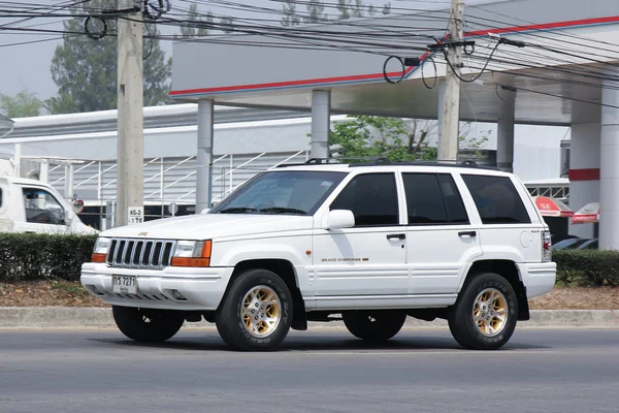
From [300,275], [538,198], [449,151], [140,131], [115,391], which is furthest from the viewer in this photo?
[538,198]

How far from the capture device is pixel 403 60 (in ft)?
101

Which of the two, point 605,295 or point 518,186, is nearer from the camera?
point 518,186

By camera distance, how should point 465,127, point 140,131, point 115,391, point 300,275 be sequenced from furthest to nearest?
point 465,127
point 140,131
point 300,275
point 115,391

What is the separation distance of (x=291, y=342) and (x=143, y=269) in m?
2.57

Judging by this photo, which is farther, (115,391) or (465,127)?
(465,127)

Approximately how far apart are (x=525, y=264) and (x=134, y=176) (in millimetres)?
7537

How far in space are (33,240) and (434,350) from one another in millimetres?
6191

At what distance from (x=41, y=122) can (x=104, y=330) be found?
186 ft

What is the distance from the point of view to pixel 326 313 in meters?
12.3

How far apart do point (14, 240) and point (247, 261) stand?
5.60 m

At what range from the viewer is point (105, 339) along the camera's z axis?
1270 centimetres

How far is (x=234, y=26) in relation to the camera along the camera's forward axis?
88.3 feet

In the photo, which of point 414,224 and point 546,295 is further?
point 546,295

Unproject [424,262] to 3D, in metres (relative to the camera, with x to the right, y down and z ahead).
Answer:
(1.22, 0.59, 12.34)

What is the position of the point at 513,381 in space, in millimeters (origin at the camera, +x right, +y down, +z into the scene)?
(1753, 1505, 10055)

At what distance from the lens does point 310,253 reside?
1165cm

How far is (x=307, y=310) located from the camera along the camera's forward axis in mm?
11781

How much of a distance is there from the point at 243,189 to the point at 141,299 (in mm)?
1939

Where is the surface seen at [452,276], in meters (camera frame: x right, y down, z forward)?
(1.53, 0.75, 12.51)

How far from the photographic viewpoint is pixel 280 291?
37.4ft

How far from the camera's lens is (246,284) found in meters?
11.2

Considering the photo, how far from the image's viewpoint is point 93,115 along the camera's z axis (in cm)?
6731
